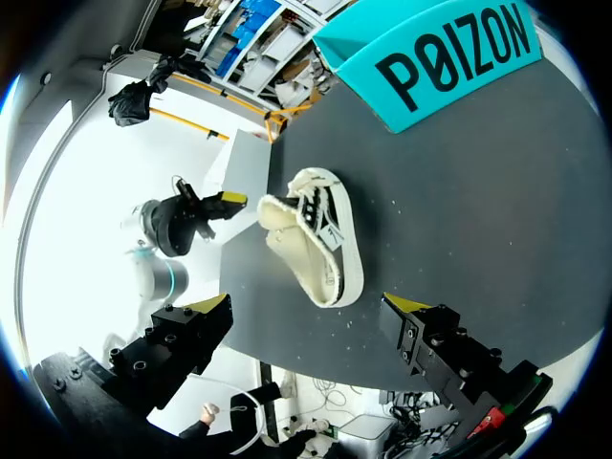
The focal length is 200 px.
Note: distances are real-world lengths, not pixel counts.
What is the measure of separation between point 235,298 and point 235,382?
56.13 inches

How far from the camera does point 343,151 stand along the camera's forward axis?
37.8 cm

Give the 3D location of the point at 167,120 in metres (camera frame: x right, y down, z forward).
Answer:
(-1.378, -1.052, 1.442)

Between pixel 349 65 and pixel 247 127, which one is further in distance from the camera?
pixel 247 127

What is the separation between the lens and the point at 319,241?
26.0 cm

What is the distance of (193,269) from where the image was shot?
129.5cm

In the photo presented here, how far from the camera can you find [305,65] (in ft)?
5.52

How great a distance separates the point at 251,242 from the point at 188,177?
1376mm

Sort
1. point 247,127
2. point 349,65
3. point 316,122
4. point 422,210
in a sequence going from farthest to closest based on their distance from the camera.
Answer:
point 247,127 → point 316,122 → point 422,210 → point 349,65

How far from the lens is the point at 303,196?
0.30 meters

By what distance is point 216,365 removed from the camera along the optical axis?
1.29m

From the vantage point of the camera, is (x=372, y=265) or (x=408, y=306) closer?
(x=408, y=306)

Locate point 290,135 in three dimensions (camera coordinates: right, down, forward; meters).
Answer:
(-0.053, -0.287, 0.585)

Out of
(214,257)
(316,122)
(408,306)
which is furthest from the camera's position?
(214,257)

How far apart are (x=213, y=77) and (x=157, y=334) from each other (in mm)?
2505

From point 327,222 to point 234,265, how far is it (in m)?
0.48

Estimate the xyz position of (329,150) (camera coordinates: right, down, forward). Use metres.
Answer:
(0.048, -0.166, 0.414)

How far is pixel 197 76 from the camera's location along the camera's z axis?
134.4 cm

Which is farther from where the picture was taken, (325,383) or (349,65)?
(325,383)

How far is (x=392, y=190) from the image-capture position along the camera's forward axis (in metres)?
0.28

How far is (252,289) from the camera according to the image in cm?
52.3

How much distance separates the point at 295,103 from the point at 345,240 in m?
2.45

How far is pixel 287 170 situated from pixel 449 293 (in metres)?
0.47
